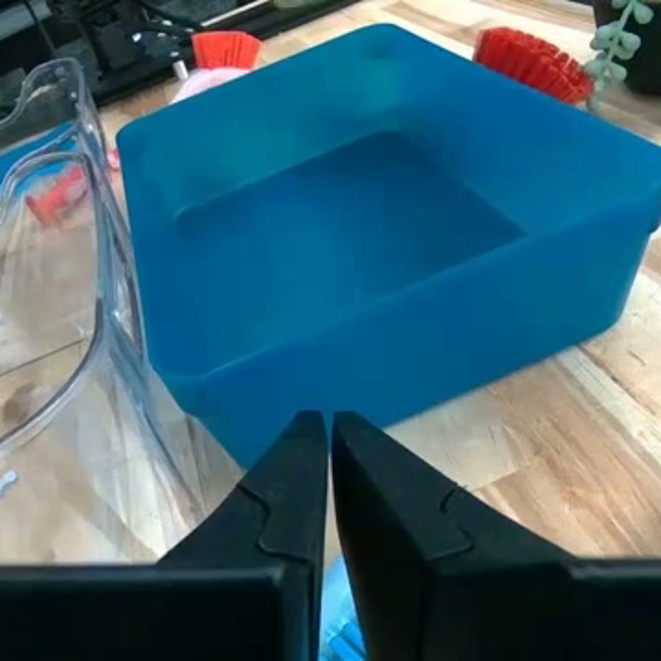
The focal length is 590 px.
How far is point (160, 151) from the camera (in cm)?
39.3
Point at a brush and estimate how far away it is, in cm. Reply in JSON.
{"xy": [513, 52], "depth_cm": 35.7}
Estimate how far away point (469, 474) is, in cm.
20.6
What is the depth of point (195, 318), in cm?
31.8
